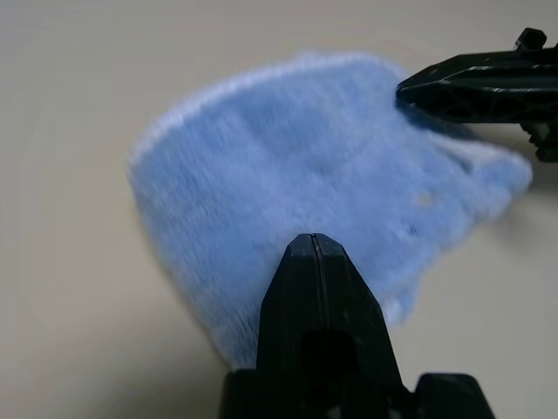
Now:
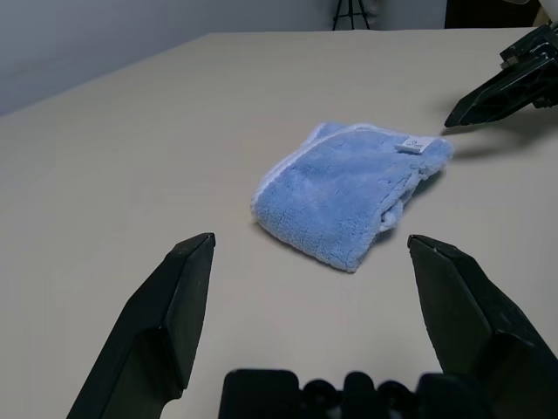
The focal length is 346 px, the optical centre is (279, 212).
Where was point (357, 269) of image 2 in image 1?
hidden
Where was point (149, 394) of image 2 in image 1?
on the gripper
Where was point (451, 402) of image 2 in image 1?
on the gripper
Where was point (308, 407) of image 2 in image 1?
on the gripper
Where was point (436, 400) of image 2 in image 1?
on the gripper
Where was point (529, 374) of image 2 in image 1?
on the gripper
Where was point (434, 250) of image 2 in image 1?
on the gripper
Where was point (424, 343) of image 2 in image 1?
out of view
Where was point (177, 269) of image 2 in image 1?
on the gripper
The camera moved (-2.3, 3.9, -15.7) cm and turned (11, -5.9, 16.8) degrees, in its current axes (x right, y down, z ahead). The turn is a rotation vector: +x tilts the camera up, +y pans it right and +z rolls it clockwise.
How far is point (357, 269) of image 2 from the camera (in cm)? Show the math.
Same point in image 1: hidden, so can't triangulate
Estimated depth ≈ 25.9 cm
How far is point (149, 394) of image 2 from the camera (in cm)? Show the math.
Same point in image 1: it moves with the camera, so can't triangulate
Estimated depth ≈ 7.6 cm
